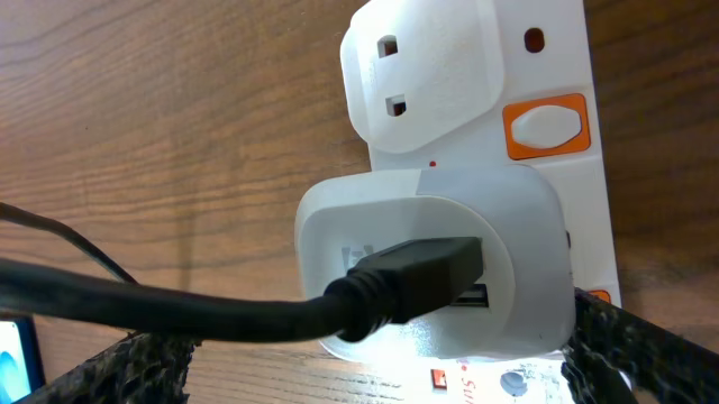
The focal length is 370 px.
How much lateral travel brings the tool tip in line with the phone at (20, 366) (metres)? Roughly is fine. left by 0.27
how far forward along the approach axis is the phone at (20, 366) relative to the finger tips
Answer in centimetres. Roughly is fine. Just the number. 14
